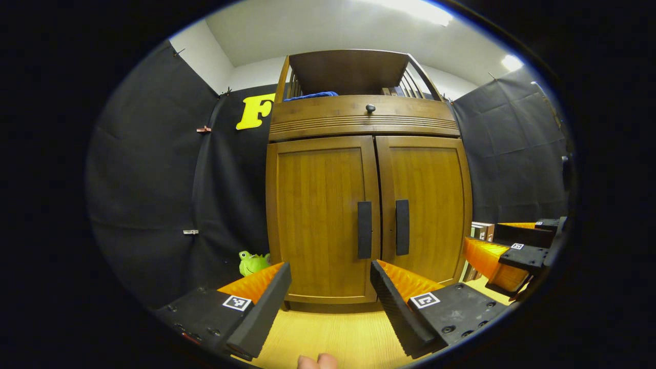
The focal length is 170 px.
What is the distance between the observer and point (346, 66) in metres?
0.620

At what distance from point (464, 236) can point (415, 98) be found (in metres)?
0.512

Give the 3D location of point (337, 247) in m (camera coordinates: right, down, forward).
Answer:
(0.024, 0.175, 0.389)

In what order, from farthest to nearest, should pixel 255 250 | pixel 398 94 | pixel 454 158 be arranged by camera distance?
1. pixel 255 250
2. pixel 398 94
3. pixel 454 158

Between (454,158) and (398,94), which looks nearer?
(454,158)

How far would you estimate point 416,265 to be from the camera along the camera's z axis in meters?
0.350

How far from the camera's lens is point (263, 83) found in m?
1.012

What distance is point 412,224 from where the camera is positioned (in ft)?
1.203

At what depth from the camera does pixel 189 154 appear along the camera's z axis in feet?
2.345

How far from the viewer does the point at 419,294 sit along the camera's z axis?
0.070 metres

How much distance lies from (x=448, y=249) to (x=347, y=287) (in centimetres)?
31.6

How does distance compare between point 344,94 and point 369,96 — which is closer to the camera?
point 369,96

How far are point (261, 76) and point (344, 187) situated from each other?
1411mm

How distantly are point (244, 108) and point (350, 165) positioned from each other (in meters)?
1.009

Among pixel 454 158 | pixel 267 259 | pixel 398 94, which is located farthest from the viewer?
pixel 398 94

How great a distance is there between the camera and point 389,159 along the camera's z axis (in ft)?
1.285

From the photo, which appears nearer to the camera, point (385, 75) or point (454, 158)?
point (454, 158)

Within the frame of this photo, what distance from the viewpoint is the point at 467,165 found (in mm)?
360

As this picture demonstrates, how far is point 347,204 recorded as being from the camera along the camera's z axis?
15.63 inches

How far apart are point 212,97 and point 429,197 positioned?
1.486 m

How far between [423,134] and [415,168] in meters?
0.129

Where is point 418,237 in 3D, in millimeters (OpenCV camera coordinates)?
(235, 147, 361)

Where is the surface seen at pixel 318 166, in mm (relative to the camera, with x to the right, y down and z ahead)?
(-25, -58, 410)
